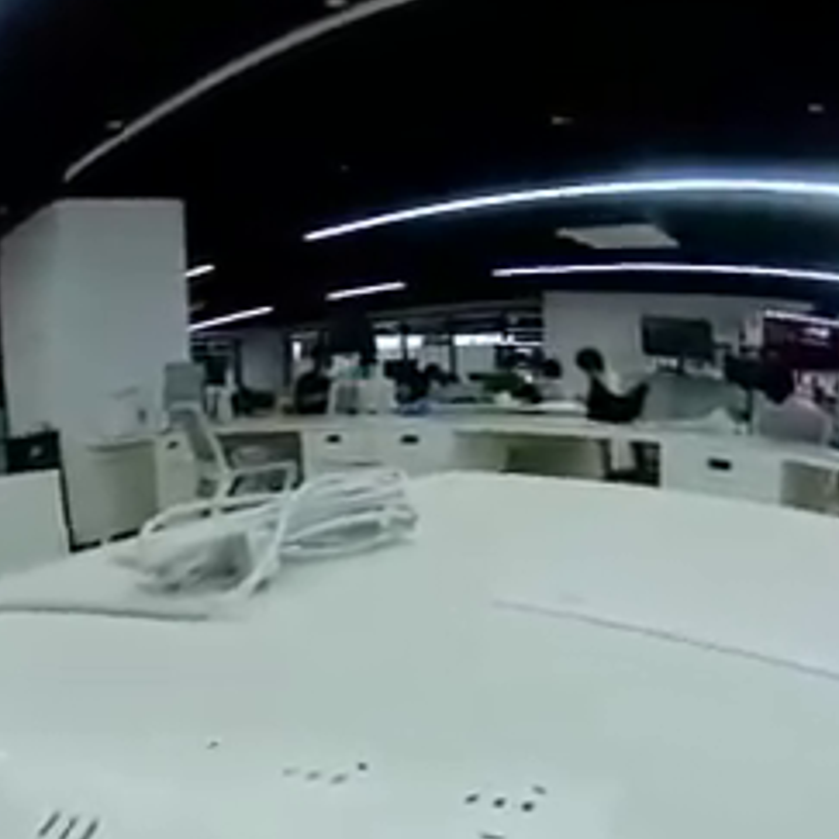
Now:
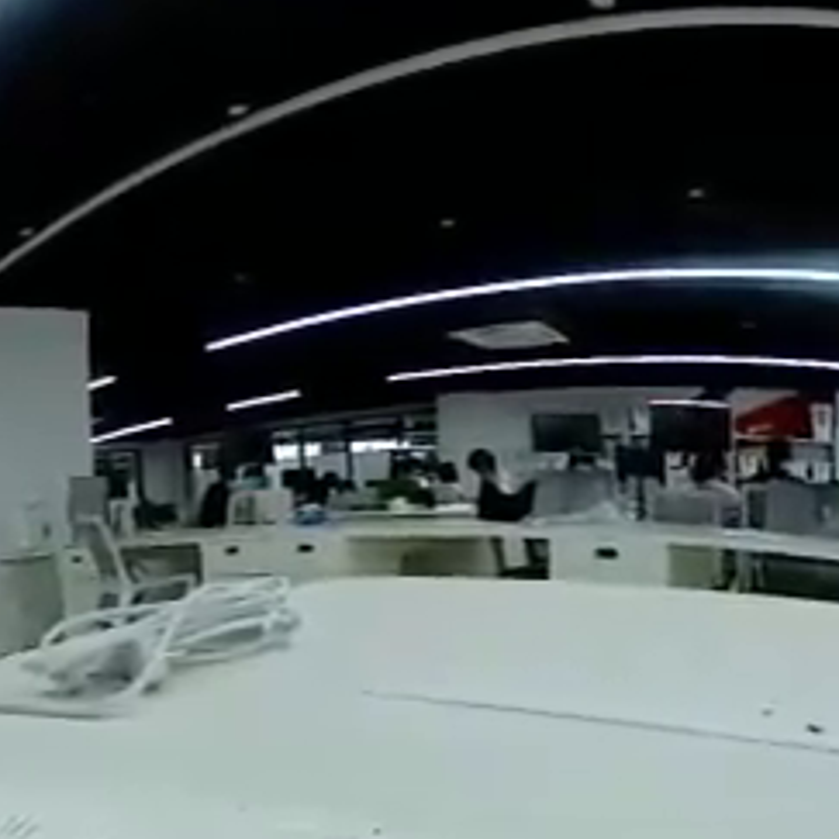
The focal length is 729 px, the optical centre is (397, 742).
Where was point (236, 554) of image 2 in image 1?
[338, 442]
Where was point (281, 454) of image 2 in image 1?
[383, 344]
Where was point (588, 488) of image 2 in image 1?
[699, 396]
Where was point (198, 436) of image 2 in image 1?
[298, 325]
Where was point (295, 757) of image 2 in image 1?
[425, 675]
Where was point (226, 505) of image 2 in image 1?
[326, 393]
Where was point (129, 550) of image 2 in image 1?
[227, 436]
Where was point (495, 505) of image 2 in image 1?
[604, 406]
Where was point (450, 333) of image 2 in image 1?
[557, 230]
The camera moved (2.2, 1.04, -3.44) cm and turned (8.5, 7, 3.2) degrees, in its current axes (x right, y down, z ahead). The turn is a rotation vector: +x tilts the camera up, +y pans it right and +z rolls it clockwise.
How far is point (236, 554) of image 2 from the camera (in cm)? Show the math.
Match in image 1: (338, 442)
Lens distortion: too large to triangulate
Depth by eye ~ 297.4 cm
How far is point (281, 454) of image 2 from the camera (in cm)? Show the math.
Match in image 1: (383, 344)
Lens distortion: too large to triangulate
Depth by eye ~ 532.3 cm
